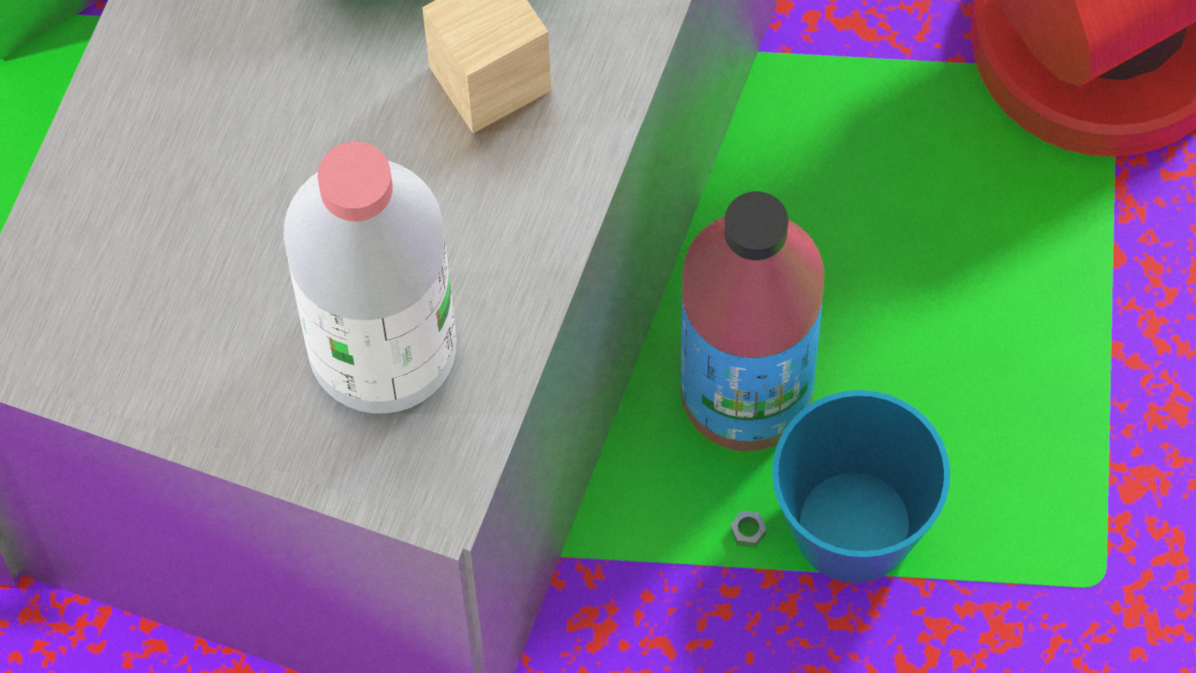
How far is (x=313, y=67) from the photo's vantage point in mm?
1872

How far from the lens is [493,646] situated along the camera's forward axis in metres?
1.940

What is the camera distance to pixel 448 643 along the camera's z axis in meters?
1.901

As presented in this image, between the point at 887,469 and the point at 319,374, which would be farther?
the point at 887,469

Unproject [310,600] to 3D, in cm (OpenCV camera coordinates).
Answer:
(-13.6, 12.6, 191.9)

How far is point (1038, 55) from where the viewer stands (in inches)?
82.44

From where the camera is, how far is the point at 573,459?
78.62 inches

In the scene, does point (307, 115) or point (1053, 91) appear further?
point (1053, 91)

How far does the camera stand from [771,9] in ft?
7.120

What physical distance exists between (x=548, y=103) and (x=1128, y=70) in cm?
39.2

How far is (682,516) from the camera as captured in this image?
6.797ft

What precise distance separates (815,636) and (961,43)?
1.132ft

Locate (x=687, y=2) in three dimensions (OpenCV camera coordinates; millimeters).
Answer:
(42, -155, 1882)

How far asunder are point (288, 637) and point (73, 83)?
306mm

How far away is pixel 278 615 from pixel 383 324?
294 mm

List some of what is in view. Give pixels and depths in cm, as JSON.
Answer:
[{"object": "nut", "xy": [747, 518], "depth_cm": 206.5}]

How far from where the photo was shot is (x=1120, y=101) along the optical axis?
2119 millimetres

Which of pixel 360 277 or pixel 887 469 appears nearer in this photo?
pixel 360 277
